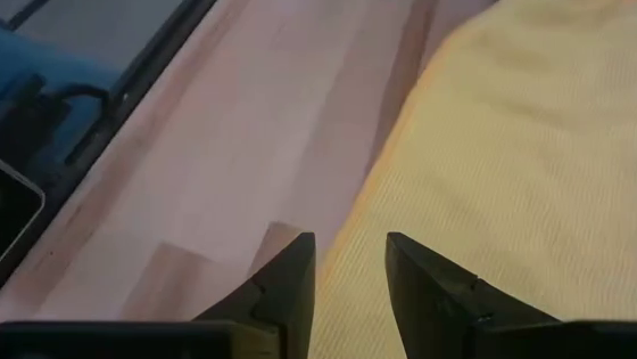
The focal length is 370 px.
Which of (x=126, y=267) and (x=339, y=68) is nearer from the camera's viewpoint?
(x=126, y=267)

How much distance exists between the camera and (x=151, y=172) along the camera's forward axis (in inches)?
7.21

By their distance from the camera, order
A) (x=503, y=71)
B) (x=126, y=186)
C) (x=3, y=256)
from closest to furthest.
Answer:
(x=3, y=256)
(x=126, y=186)
(x=503, y=71)

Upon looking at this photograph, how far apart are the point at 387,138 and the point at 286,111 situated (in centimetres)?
5.6

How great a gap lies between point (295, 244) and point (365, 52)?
161 mm

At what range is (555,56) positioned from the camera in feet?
0.711

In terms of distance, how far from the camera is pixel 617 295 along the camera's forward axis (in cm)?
14.9

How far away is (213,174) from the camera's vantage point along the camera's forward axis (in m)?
0.182

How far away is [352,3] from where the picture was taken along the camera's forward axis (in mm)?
244

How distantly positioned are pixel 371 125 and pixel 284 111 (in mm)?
47

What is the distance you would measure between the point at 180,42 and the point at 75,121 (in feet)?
0.261

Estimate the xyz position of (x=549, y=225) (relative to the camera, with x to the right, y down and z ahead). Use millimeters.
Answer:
(104, 20, 165)

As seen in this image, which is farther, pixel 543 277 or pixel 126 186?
pixel 126 186

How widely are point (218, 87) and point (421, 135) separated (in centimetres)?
11.5

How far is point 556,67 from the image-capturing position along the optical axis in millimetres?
212

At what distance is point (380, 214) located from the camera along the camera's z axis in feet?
0.555

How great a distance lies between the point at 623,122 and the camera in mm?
192

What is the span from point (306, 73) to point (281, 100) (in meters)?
0.024

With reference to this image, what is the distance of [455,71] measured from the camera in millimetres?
212

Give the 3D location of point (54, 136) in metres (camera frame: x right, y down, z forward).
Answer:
(-0.127, -0.021, 0.175)

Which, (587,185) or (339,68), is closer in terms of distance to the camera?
(587,185)

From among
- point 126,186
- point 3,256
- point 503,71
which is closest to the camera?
point 3,256

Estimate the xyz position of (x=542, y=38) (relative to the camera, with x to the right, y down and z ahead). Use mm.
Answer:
(136, -86, 224)
